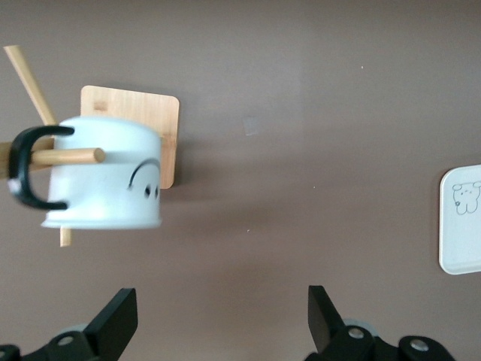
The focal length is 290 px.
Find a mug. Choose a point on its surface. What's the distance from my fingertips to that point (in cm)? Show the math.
Where the fingertips would meet: pixel (224, 294), depth: about 16.4 cm
Mug: pixel (113, 193), depth: about 21.4 cm
Ahead = object depth - fingertip depth = 21.4 - 16.4 = 5.0 cm
Right of the fingertips: about -8.6 cm
Down from the fingertips: about -5.5 cm
Straight-line distance = sqrt(ahead^2 + right^2 + down^2) = sqrt(5.0^2 + (-8.6)^2 + (-5.5)^2) = 11.4 cm
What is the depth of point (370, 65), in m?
0.499
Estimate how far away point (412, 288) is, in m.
0.587
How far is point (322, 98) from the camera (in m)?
0.505
